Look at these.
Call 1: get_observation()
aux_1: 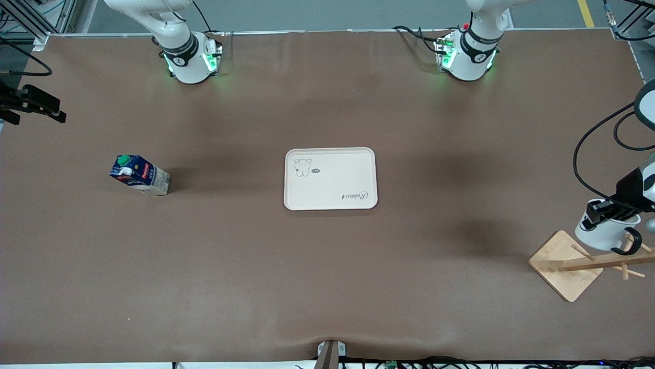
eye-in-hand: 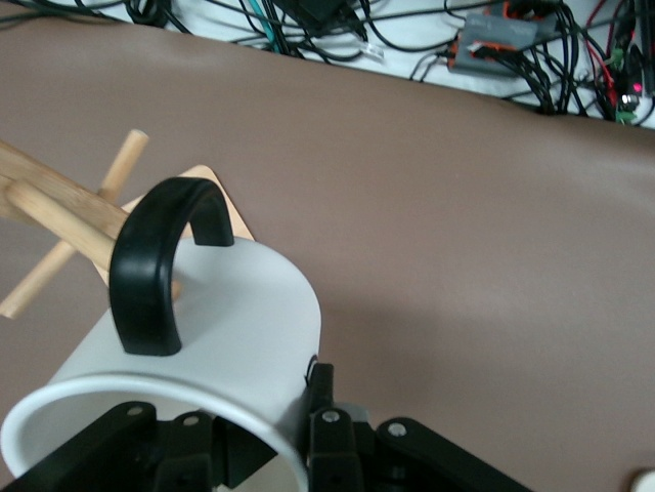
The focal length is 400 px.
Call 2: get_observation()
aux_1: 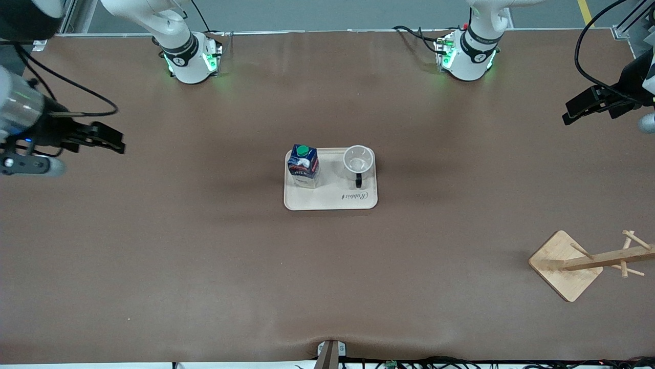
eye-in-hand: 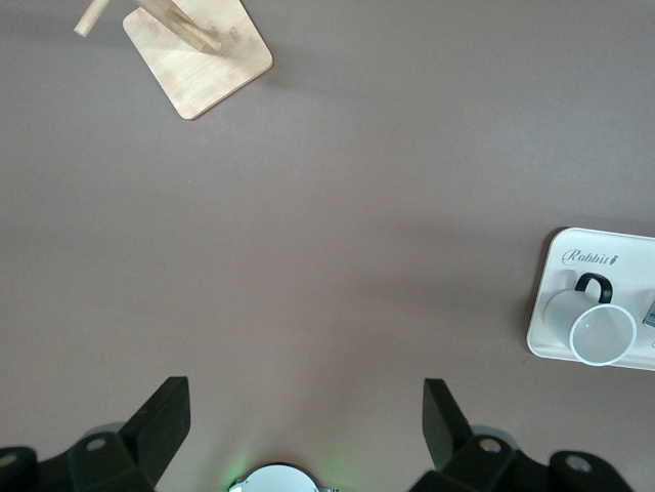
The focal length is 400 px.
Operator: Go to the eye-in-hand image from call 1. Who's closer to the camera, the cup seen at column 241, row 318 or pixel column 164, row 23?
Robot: The cup seen at column 241, row 318.
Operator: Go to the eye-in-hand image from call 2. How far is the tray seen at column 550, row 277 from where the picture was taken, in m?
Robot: 0.638 m.
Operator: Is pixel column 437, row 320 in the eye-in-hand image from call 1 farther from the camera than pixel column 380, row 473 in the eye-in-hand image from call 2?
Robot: No.
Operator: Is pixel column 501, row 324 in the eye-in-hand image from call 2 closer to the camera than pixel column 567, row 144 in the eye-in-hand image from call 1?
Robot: No.
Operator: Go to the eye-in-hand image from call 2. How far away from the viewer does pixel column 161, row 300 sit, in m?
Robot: 0.654 m.
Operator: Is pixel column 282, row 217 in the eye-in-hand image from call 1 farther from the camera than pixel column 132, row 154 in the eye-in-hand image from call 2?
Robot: No.
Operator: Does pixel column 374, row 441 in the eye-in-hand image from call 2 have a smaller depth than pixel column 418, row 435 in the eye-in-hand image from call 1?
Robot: No.
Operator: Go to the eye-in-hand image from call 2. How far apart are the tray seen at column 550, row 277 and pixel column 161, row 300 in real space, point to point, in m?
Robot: 0.637 m.
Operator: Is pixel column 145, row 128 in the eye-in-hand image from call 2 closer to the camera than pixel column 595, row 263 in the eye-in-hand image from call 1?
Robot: No.
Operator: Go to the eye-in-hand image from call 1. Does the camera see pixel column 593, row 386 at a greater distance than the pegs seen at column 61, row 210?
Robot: Yes.
